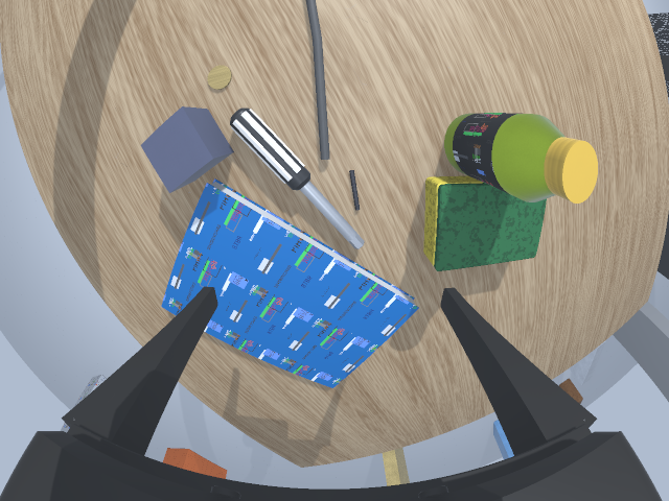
what depth is the book located at [282, 290] at
Use a full sentence. The depth of the book located at [282, 290] is 21.8 cm.
what's the real distance the point at [569, 88] to the coin located at [220, 77]
Use a full sentence. The coin located at [220, 77] lies at a distance from the point at [569, 88] of about 30.8 cm.
what depth is the cube located at [186, 147] at
Use a full sentence. From the lens, the cube located at [186, 147] is about 14.2 cm away.
What distance is the bottle located at [522, 156] from the camera at? Use a full sentence. The distance from the camera to the bottle located at [522, 156] is 10.5 cm.
From the camera, how far is the sponge located at [478, 224]? Use a full sentence. The camera sees the sponge located at [478, 224] at a depth of 17.9 cm.
